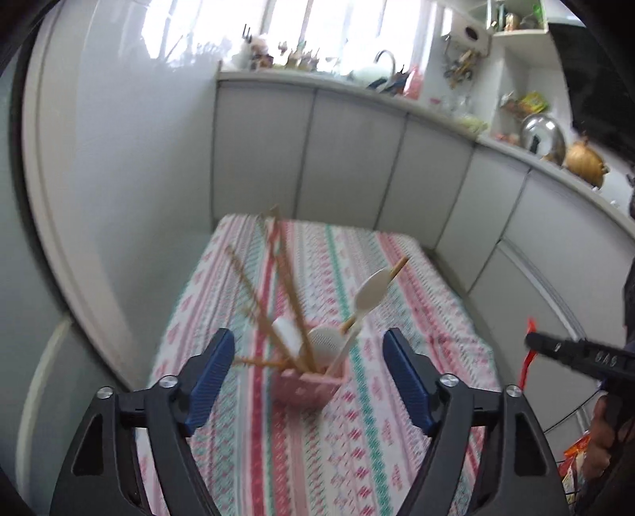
Input: Distance from the point at x=300, y=190 to the point at x=308, y=455? In mm, please.
Output: 1005
Input: which one closer to camera, the point at x=300, y=190 or the point at x=469, y=374?
Output: point at x=469, y=374
Input: Work out how far the point at x=400, y=349 is from the point at x=443, y=335. In mm, please.
Output: 406
Input: Tell which is farther away: the point at x=292, y=213 or the point at x=308, y=455.
Output: point at x=292, y=213
Input: Given 190 millimeters, is the point at x=206, y=312 nearer the camera than that? (yes/no)
Output: No.
Input: Which sits closer to the camera, the point at x=400, y=349 or the point at x=443, y=335, in this frame?
Output: point at x=400, y=349
Input: If I drew a straight line from the point at x=292, y=213 to the point at x=469, y=374, how long would it be? In mm, please.
Output: 971
